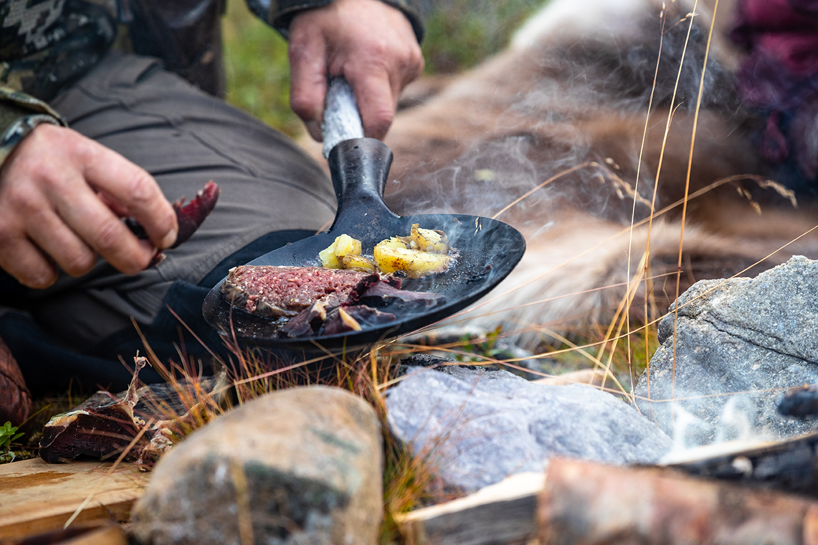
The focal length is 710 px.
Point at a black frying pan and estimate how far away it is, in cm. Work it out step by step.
Position in the image: (371, 229)
Edges: (207, 295), (511, 227)
Size in the image = √((511 - 207)² + (295 - 227)²) = 312 px
Physical size ≈ 25.0 cm
Distance = focal length · physical size / size in the image = 710 · 25.0 / 312 = 56.9 cm
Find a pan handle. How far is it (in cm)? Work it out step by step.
Position in the image: (355, 164)
Edges: (335, 78), (370, 227)
Size in the image = √((370 - 335)² + (227 - 78)²) = 153 px
Physical size ≈ 13.0 cm
Distance = focal length · physical size / size in the image = 710 · 13.0 / 153 = 60.3 cm
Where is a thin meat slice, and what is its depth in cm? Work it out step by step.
Position in the image: (290, 288)
Edges: (222, 291), (377, 279)
Size in the image = √((377 - 222)² + (291 - 279)²) = 155 px
Physical size ≈ 11.1 cm
Distance = focal length · physical size / size in the image = 710 · 11.1 / 155 = 50.8 cm
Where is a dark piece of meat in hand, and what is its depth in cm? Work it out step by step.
Position in the image: (184, 217)
Edges: (145, 239), (220, 190)
Size in the image = √((220 - 145)² + (239 - 190)²) = 90 px
Physical size ≈ 7.1 cm
Distance = focal length · physical size / size in the image = 710 · 7.1 / 90 = 56.0 cm
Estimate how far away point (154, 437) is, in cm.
46.9
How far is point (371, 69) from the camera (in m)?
0.699
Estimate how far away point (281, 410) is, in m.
0.359
